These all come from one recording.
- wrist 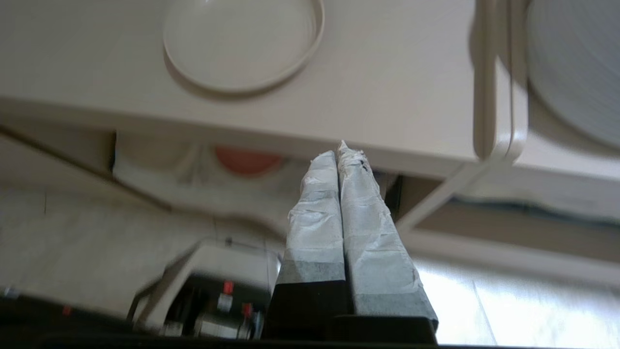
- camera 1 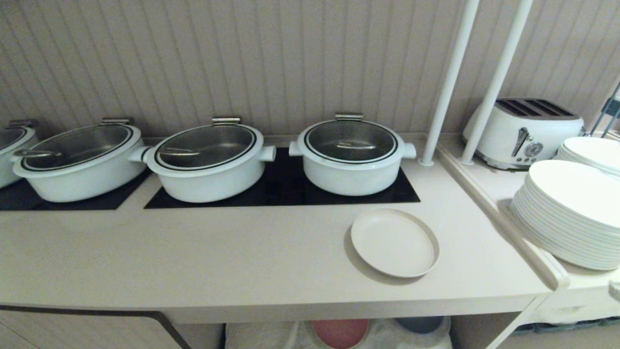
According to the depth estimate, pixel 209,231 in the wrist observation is 103.3 cm from the camera.
